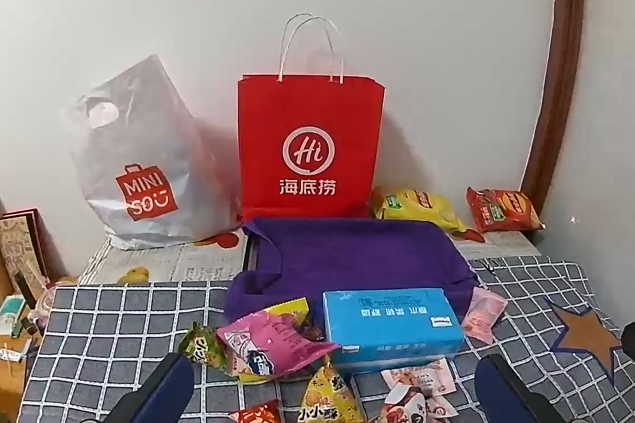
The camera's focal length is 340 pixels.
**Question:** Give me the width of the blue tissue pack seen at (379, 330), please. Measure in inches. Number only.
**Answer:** 3.6

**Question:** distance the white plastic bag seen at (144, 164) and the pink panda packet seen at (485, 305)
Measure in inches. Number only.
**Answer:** 21.3

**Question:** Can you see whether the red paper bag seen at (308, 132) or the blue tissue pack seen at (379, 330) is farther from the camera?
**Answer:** red paper bag

